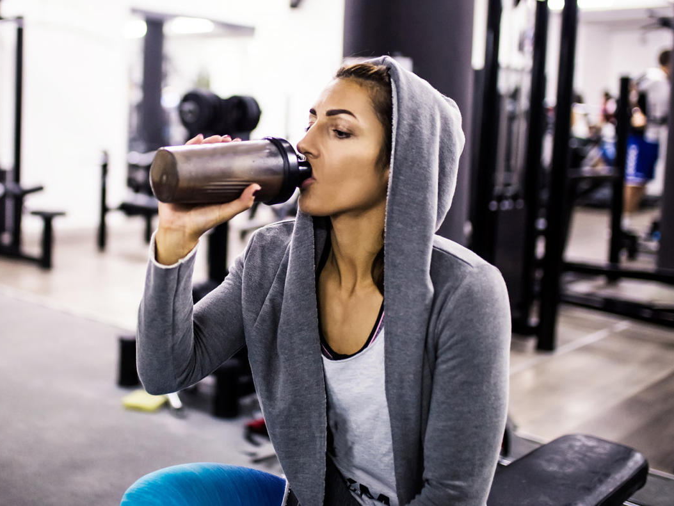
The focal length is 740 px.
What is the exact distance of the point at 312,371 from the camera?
1.18 metres

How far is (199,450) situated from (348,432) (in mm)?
1579

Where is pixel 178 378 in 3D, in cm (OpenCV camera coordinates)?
(-26, 21, 123)

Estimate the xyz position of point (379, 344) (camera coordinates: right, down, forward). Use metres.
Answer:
(0.07, 0.14, 1.14)

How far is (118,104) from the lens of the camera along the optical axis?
7.49m

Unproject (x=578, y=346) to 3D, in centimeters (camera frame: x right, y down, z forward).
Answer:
(133, 51, 411)

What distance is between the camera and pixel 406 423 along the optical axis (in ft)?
3.60

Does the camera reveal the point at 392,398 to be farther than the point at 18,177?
No

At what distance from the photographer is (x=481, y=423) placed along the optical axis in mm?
1047

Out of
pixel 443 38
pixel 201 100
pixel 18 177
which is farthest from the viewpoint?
pixel 18 177

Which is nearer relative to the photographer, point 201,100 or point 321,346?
point 321,346

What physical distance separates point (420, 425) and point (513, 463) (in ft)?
1.39

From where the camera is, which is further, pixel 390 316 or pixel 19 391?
pixel 19 391

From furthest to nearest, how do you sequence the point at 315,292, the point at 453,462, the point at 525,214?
the point at 525,214, the point at 315,292, the point at 453,462

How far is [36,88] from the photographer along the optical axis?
6712 millimetres

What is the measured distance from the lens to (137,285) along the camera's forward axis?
5.27m

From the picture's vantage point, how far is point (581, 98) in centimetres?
884

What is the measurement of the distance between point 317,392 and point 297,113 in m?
6.36

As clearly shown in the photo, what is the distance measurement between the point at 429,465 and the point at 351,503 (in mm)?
220

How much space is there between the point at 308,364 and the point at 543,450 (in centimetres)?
60

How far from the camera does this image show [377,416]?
3.82 feet

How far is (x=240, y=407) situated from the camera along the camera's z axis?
3048 mm

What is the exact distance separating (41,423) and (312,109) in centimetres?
215
